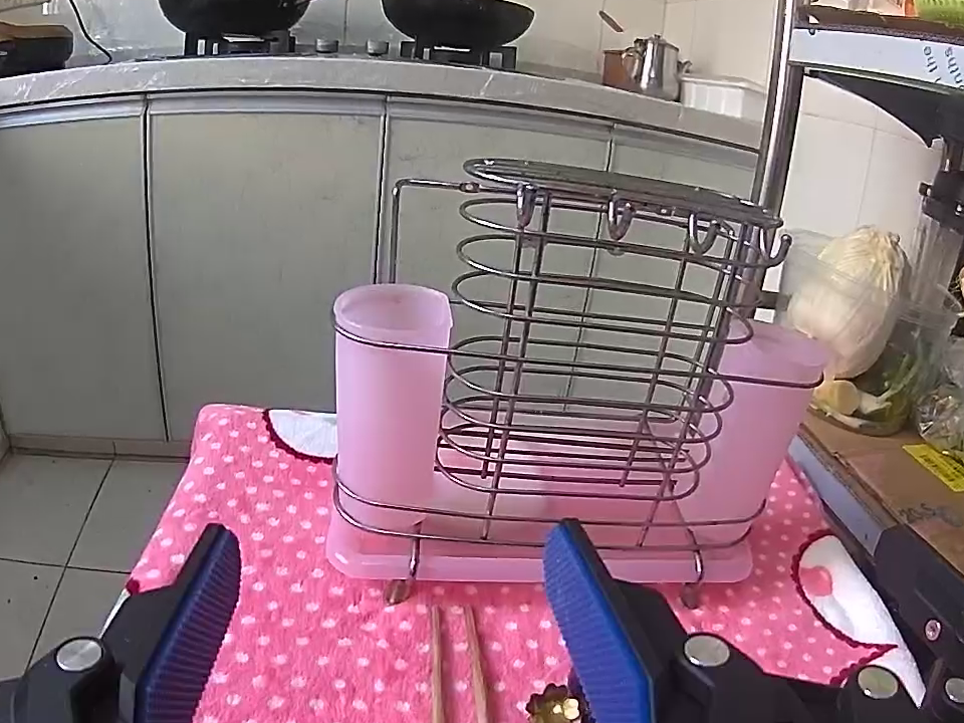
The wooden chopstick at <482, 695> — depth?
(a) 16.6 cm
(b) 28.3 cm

(b) 28.3 cm

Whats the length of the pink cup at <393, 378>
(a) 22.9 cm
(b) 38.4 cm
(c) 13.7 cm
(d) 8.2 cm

(c) 13.7 cm

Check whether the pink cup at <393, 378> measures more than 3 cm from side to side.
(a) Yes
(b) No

(a) Yes

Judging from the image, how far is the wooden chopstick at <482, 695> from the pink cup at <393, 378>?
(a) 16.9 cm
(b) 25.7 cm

(a) 16.9 cm

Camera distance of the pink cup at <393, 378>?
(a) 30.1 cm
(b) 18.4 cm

(a) 30.1 cm

